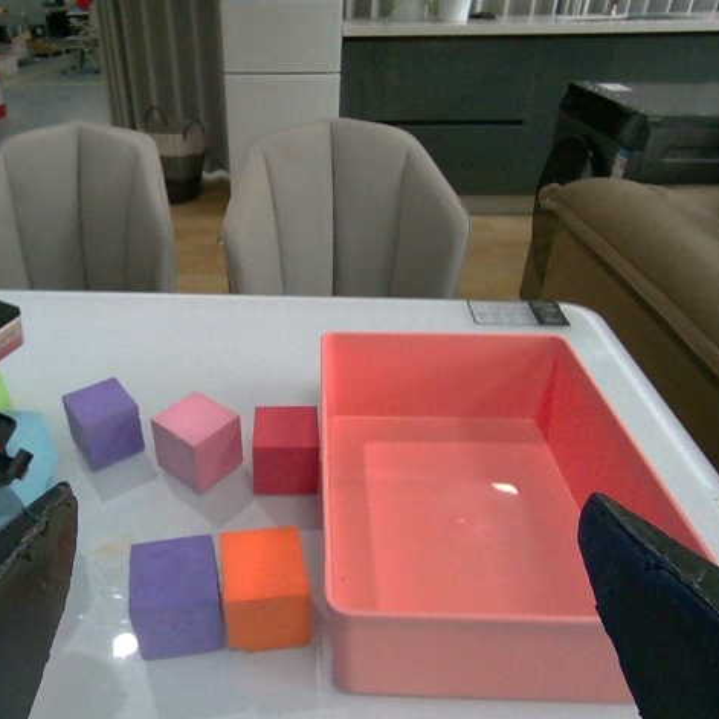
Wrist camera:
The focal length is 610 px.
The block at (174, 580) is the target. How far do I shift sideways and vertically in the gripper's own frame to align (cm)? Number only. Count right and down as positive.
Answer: -8.1, 26.9
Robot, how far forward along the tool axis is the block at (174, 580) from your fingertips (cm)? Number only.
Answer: 21.9
